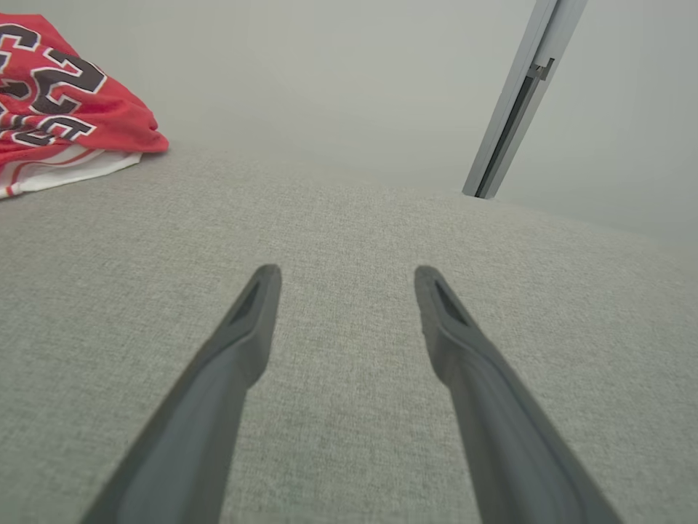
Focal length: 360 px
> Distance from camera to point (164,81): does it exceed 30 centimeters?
Yes
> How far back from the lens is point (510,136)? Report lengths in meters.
Approximately 0.649 meters.
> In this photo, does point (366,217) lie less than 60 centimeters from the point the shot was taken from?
Yes
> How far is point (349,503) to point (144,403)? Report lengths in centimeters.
Around 9.8 centimeters.
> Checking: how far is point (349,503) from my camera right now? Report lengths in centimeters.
14.1 centimeters or so.
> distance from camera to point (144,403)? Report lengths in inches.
Looks like 6.2 inches.
